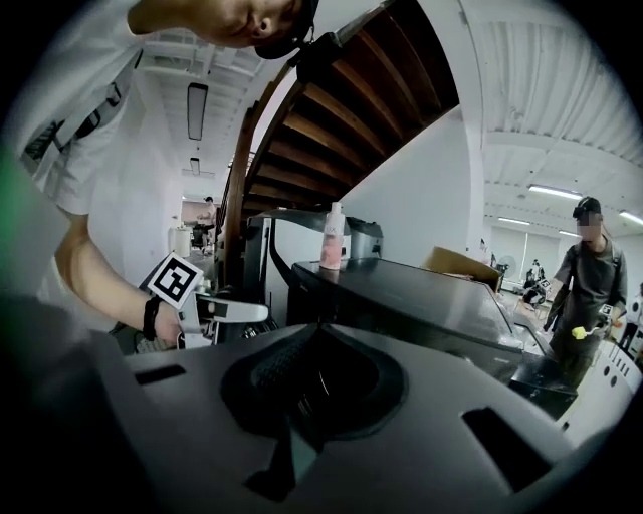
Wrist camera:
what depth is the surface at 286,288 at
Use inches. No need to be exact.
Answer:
29 inches.
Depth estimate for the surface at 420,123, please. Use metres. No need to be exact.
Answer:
1.09 metres.
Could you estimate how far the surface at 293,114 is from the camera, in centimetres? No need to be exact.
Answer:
93 centimetres.
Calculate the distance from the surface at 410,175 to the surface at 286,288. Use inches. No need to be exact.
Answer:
64 inches.
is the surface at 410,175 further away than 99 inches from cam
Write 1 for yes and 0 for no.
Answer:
0
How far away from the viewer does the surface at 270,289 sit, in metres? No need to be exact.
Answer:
0.81 metres.
